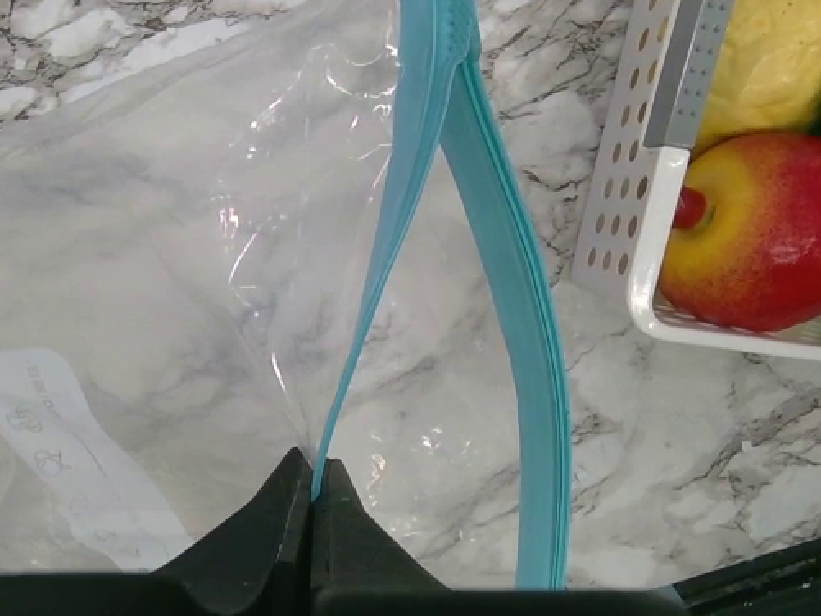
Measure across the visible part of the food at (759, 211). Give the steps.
Actual size ≈ 7.0 cm
Endpoints: (759, 135), (759, 330)
Size in pixels = 330 - 135 = 195 px
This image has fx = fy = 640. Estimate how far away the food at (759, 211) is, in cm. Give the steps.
Distance from the camera = focal length * actual size / size in pixels = 640 * 7.0 / 195 = 23.0 cm
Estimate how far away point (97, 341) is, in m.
0.297
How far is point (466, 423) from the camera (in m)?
0.326
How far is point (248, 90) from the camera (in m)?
0.271
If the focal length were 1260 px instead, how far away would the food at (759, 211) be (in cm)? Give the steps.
Distance from the camera = focal length * actual size / size in pixels = 1260 * 7.0 / 195 = 45.2 cm
